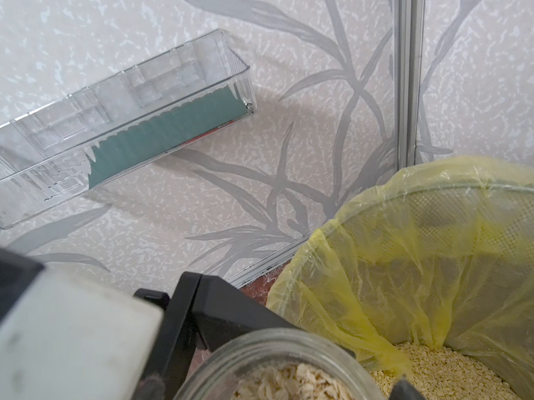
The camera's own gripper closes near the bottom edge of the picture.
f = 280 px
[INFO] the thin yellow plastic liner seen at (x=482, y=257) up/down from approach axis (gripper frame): 5.4 centimeters down.
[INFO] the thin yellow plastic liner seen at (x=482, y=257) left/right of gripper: Right.
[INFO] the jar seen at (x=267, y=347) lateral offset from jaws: 0.3 centimeters left.
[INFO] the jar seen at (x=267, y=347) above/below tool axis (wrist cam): 0.8 centimeters up.
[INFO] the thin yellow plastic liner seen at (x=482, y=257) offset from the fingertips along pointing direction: 16.9 centimeters.
